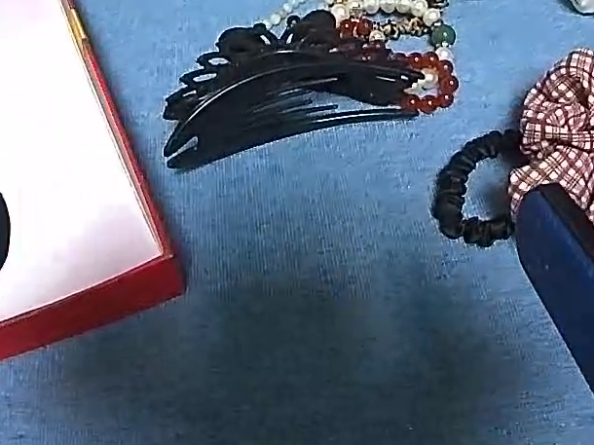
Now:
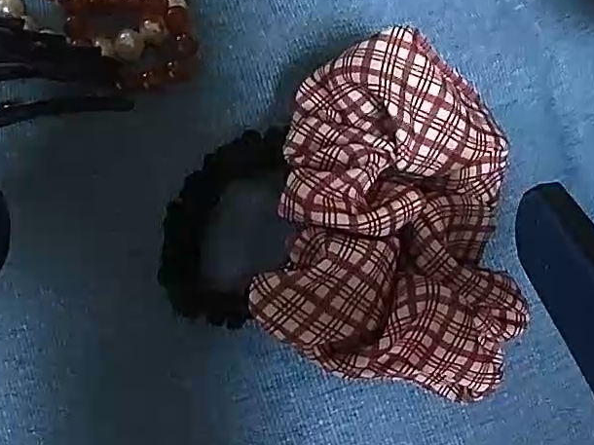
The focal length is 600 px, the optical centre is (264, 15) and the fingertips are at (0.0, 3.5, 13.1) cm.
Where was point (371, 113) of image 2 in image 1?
[574, 91]
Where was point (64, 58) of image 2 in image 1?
[381, 75]
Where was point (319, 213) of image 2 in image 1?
[548, 143]
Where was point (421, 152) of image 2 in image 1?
out of view
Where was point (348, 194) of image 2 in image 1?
[564, 134]
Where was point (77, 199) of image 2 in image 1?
[376, 168]
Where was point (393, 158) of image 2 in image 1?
[590, 117]
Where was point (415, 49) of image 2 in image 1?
out of view
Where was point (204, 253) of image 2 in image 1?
[463, 200]
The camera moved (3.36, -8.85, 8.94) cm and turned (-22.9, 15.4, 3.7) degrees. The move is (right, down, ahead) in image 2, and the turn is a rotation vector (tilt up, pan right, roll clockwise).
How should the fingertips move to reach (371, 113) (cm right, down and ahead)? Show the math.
In image 1: (574, 91)
Lens distortion: large, but it has little effect on this depth
Corrected for the turn = (574, 91) rotated by (22.9, -15.4, -3.7) degrees = (392, -165)
Parallax in y = -165 - 113 = -278 px
Pixels from centre = -165 - 15 = -180 px
Depth = (focal length * move down - pixels from centre * move ahead) / parallax = (600 * (-8.85) - (-180) * 8.94) / (-278) = (-5310 - (-1609.2)) / (-278) = -3700.8 / (-278) = 13.3 cm
Right of the camera = (x - centre x) * depth / focal length = (371 - 264) * 13.3 / 600 = 2.4 cm
Down from the camera = (y - centre y) * depth / focal length = (113 - 15) * 13.3 / 600 = 2.2 cm
Offset = (right, down, depth) - fingertips = (2.4, 2.2, 13.3) - (0.0, 3.5, 13.1) = (2.4, -1.3, 0.2) cm
If I closed now, would that point be between the fingertips? maybe
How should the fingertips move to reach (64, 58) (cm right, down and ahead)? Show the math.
In image 1: (381, 75)
Lens distortion: small
Corrected for the turn = (381, 75) rotated by (22.9, -15.4, -3.7) degrees = (213, -174)
Parallax in y = -174 - 58 = -232 px
Pixels from centre = -174 - 15 = -189 px
Depth = (focal length * move down - pixels from centre * move ahead) / parallax = (600 * (-8.85) - (-189) * 8.94) / (-232) = (-5310 - (-1689.66)) / (-232) = -3620.34 / (-232) = 15.6 cm
Right of the camera ~ -5.4 cm
Down from the camera ~ 1.2 cm
Offset = (right, down, depth) - fingertips = (-5.4, 1.2, 15.6) - (0.0, 3.5, 13.1) = (-5.4, -2.3, 2.5) cm
If I closed now, would that point be between the fingertips? no
